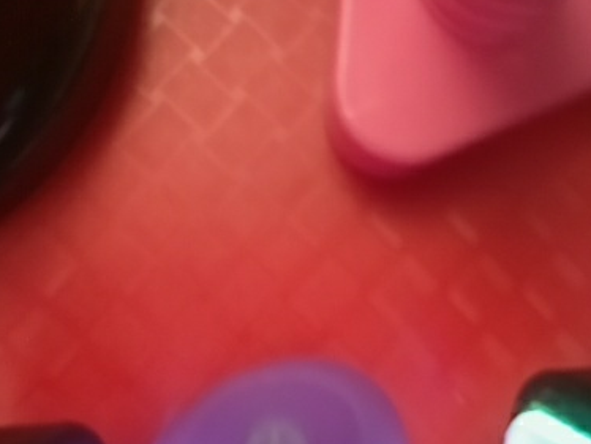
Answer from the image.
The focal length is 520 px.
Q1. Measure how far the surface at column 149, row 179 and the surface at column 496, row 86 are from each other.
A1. approx. 4.8 cm

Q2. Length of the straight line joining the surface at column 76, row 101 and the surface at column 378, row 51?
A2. approx. 4.0 cm

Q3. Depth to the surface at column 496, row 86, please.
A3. approx. 6.5 cm

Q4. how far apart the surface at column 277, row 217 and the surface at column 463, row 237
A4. approx. 2.8 cm

